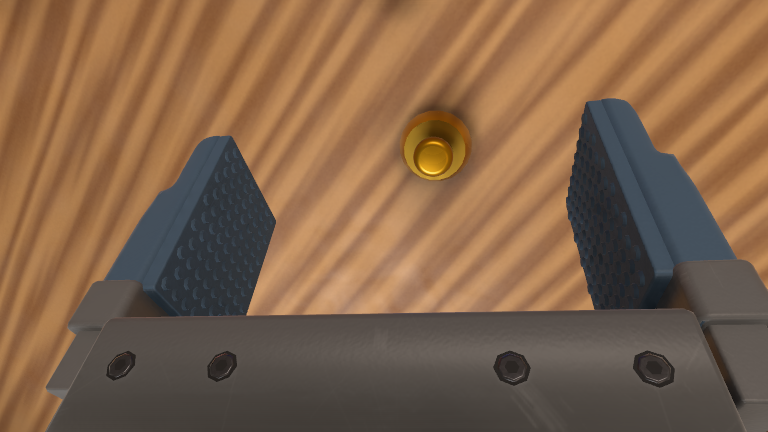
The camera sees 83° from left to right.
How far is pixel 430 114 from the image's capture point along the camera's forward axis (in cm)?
25.7

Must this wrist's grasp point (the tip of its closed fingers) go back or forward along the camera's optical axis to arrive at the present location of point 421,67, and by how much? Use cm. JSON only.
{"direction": "forward", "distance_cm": 12.9}

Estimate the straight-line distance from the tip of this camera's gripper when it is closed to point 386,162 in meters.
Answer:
0.155

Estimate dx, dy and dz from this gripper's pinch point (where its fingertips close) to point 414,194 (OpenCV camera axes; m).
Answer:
(0.014, -0.001, 0.159)

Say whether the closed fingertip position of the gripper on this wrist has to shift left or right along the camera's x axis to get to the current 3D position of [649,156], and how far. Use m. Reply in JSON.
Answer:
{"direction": "right", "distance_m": 0.049}

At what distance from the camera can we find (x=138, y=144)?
12.09 inches

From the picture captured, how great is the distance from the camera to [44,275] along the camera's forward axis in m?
0.365

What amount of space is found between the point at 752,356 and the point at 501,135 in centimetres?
21.6

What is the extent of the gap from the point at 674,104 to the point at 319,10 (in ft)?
0.686

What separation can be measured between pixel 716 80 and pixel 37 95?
427 millimetres

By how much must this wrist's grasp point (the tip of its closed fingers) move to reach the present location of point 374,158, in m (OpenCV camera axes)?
(-0.012, -0.024, 0.154)

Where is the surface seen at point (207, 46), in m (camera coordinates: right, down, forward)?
(-0.110, -0.106, 0.274)

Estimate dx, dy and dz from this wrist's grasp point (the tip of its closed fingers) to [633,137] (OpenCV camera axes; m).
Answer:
(0.048, -0.004, -0.035)

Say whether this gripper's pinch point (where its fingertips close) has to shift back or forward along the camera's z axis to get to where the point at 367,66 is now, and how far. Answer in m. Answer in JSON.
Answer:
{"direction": "forward", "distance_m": 0.133}

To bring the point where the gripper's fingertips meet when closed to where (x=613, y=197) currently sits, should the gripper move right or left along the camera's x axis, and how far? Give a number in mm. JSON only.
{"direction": "right", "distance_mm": 42}

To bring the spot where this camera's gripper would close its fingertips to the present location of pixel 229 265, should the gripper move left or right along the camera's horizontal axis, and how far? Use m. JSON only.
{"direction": "left", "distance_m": 0.048}

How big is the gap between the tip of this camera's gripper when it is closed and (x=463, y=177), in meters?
0.156

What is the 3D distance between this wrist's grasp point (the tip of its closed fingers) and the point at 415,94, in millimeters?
148

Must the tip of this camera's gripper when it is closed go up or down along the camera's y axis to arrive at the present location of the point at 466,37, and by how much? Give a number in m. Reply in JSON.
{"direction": "up", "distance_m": 0.088}

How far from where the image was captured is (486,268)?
301mm
